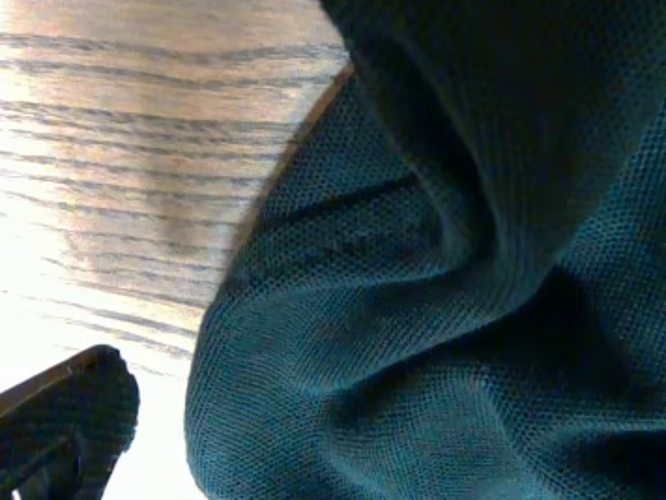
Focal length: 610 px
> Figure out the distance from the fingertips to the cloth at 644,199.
Around 4.5 cm.
